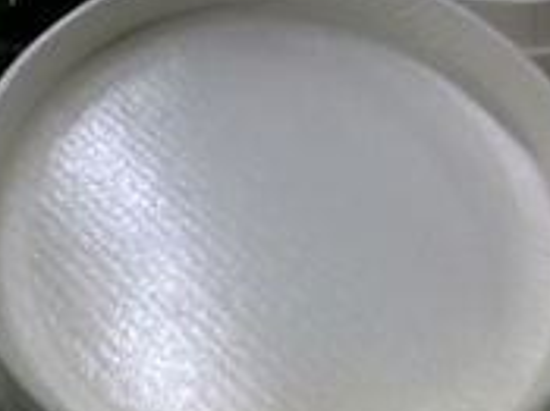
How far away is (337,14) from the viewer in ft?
0.293

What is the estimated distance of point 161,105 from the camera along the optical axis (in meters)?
0.081

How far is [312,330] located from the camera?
70 millimetres

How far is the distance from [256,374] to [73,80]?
4.1 cm

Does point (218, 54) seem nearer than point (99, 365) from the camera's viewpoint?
No

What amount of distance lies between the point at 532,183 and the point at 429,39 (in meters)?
0.021

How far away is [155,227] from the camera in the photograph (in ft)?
0.243

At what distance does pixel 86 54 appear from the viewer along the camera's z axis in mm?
83

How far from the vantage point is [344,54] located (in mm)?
88

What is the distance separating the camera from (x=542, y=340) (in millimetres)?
71

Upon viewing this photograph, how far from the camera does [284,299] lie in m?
0.072

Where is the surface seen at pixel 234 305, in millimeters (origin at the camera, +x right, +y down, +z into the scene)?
(-4, 10, 71)

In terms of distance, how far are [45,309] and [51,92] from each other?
1.08 inches

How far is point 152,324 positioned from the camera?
6.9cm

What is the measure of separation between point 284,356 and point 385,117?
0.105ft

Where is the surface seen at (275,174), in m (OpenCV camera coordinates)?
(0.000, -0.004, 0.079)

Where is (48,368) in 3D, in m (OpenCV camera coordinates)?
(-0.022, 0.016, 0.065)

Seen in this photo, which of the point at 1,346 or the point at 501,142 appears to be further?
the point at 501,142
